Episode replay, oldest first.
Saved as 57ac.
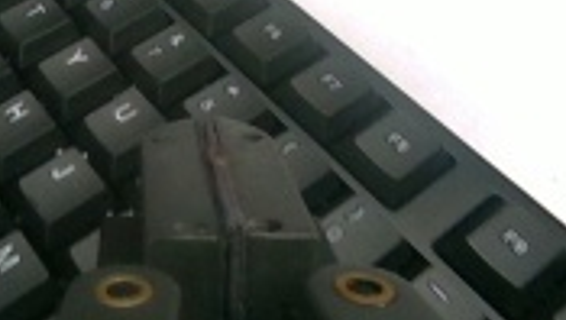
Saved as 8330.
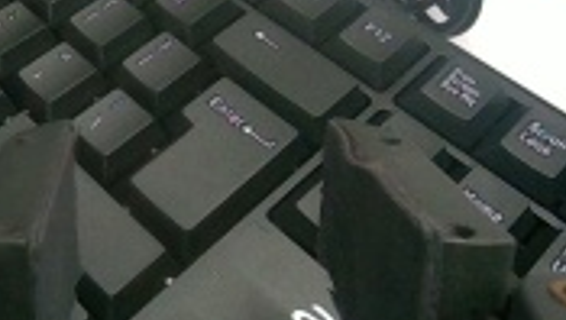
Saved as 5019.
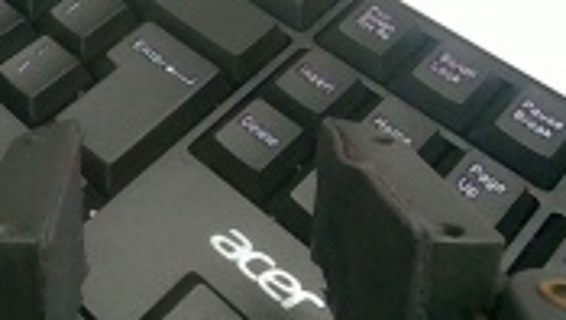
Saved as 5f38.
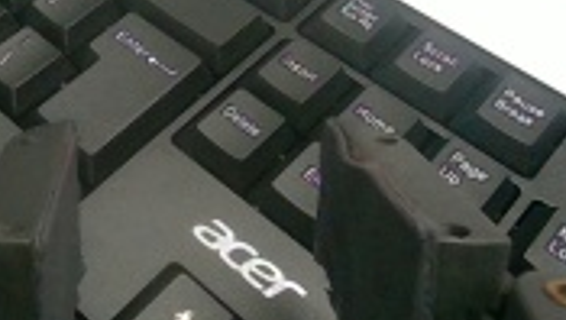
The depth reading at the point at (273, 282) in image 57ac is 7.9 cm.
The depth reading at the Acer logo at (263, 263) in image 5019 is 13.1 cm.
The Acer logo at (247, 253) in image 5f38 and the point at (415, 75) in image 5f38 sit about 5.3 cm from each other.
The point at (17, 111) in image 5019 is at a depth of 14.2 cm.
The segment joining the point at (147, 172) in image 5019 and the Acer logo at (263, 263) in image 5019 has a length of 2.9 cm.
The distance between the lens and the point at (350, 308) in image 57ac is 7.0 cm.
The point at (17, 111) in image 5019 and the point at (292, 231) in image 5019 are 6.2 cm apart.
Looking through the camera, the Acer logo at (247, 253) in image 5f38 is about 13.0 cm away.
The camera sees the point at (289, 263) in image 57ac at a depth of 7.9 cm.
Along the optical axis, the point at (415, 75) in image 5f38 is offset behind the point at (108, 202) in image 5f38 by 2.2 cm.
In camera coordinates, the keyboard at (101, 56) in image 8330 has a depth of 15.5 cm.
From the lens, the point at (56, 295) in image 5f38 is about 7.9 cm away.
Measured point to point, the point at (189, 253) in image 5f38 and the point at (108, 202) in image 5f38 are 1.9 cm apart.
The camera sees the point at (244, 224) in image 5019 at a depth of 13.5 cm.
